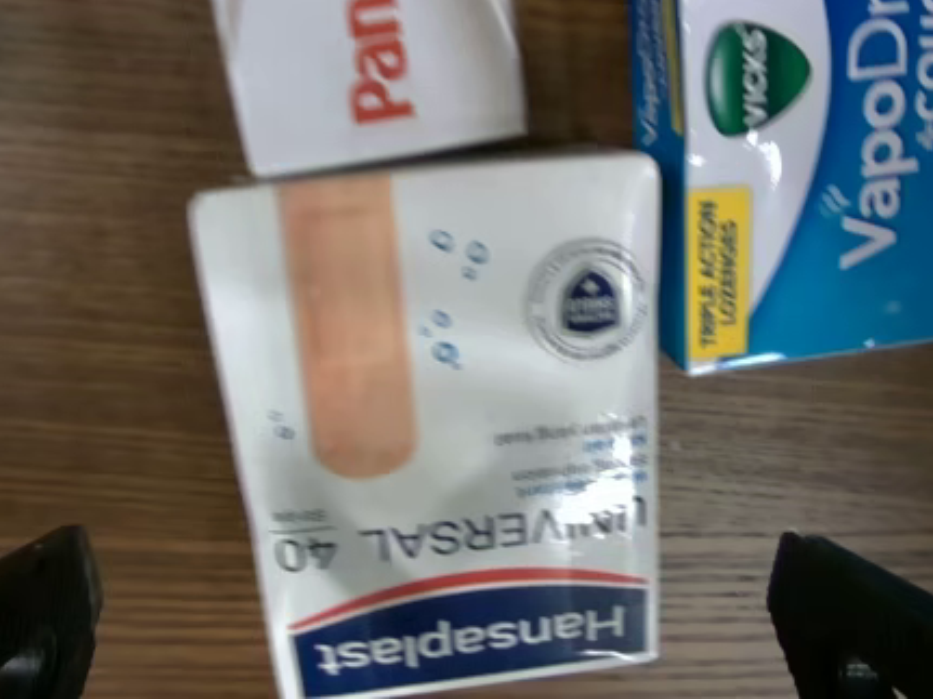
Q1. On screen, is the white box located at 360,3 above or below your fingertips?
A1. above

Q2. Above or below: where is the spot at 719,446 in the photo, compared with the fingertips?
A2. above

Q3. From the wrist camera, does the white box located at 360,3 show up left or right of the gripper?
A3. left

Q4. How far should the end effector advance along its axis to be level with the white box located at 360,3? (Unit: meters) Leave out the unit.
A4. 0.063

